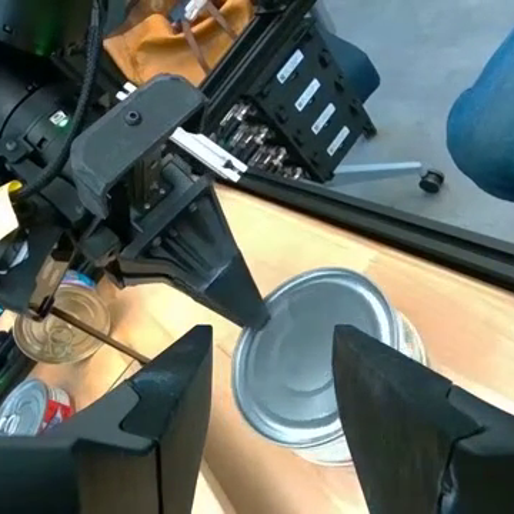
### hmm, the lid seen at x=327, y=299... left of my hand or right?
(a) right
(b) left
(a)

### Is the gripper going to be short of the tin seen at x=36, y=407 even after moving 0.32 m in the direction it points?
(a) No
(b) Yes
(a)

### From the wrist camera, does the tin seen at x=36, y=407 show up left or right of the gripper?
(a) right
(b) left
(b)

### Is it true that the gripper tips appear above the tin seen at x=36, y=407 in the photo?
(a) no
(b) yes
(b)

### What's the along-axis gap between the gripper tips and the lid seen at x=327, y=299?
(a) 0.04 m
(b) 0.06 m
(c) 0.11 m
(c)

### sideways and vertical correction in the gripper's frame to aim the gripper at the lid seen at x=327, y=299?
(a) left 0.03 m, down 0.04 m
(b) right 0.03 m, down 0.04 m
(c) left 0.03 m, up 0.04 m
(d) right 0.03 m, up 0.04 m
(b)

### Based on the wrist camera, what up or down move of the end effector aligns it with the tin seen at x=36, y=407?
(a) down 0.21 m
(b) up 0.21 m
(a)

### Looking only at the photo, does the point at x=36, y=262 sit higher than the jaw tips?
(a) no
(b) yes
(b)

